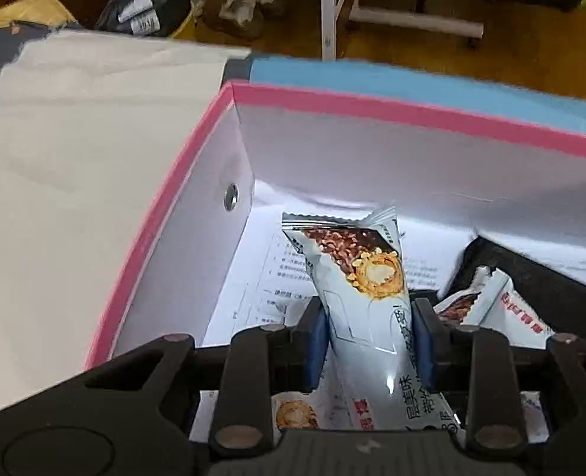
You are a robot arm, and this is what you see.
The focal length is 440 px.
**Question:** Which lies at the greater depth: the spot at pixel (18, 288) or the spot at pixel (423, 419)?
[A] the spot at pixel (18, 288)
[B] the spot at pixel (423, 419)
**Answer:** [A]

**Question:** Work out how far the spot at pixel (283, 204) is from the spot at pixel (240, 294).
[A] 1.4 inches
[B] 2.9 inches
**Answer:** [B]

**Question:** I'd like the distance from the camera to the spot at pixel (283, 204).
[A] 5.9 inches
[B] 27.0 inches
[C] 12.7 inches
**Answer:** [C]

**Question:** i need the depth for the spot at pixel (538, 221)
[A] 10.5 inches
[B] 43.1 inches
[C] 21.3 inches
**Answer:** [A]

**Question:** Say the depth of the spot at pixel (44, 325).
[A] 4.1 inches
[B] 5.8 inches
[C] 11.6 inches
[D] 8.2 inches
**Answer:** [C]

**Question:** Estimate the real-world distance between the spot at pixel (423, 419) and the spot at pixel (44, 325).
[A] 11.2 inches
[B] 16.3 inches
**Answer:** [A]

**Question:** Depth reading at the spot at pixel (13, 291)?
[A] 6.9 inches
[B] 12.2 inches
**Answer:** [B]

